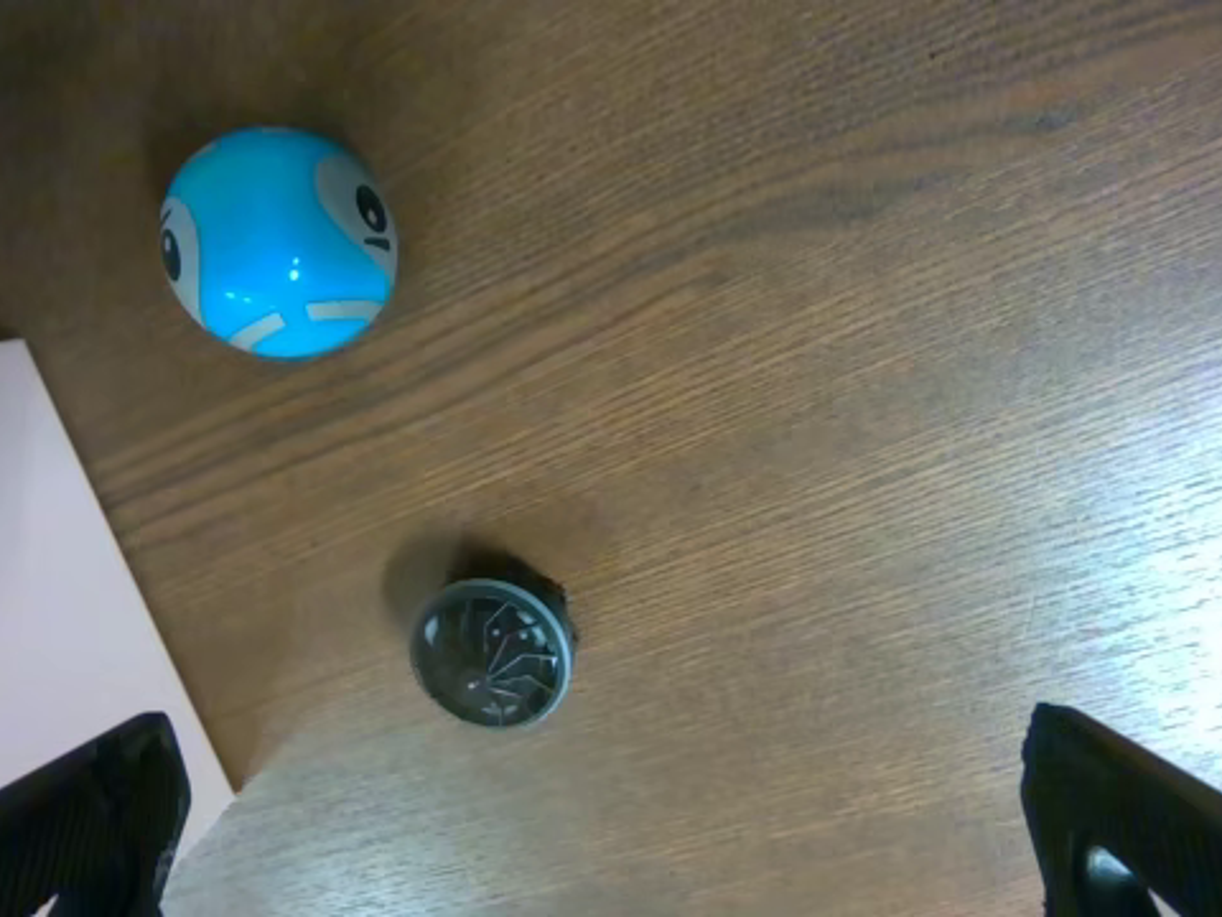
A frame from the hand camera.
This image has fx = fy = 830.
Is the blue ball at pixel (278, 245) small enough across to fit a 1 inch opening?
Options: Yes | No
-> No
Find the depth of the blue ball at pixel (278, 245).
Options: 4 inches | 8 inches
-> 8 inches
